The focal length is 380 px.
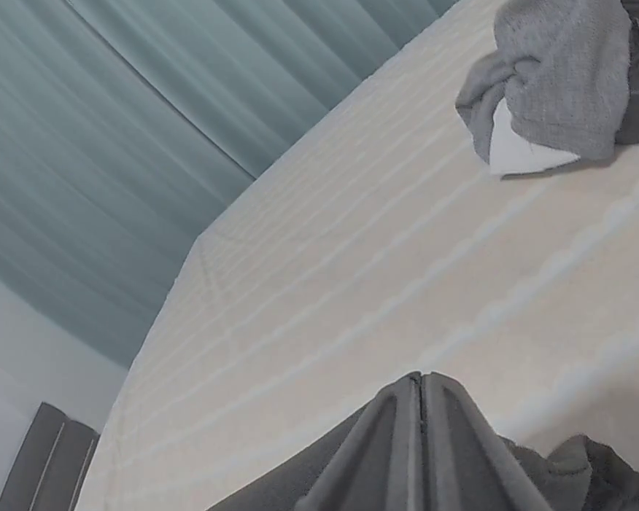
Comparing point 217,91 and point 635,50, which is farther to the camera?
point 217,91

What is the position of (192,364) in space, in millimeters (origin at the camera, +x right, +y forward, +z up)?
(-236, 702, -201)

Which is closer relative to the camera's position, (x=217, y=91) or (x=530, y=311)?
(x=530, y=311)

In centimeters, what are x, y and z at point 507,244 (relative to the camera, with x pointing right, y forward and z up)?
(14.7, 27.4, 0.5)

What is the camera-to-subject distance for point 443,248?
1.103 ft

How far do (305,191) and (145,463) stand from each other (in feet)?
1.961

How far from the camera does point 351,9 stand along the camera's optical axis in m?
1.197

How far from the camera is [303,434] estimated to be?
340 mm

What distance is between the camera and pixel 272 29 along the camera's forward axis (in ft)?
4.137

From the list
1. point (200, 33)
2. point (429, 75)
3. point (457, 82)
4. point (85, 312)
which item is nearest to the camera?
point (457, 82)

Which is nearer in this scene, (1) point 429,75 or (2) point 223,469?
(2) point 223,469

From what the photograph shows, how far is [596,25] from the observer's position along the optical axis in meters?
0.194

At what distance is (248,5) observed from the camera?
3.984 ft

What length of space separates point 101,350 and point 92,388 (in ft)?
0.897

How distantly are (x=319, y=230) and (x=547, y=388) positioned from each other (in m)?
0.454

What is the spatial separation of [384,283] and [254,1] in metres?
1.288

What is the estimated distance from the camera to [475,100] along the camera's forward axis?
377 millimetres

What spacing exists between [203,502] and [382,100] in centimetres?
81.8

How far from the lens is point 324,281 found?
0.489 meters

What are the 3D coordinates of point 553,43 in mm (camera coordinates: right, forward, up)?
(169, 215, 155)

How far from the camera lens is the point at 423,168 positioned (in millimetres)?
458

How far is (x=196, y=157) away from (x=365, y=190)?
4.077ft

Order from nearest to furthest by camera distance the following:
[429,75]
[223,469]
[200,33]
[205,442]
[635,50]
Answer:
[635,50], [223,469], [205,442], [429,75], [200,33]
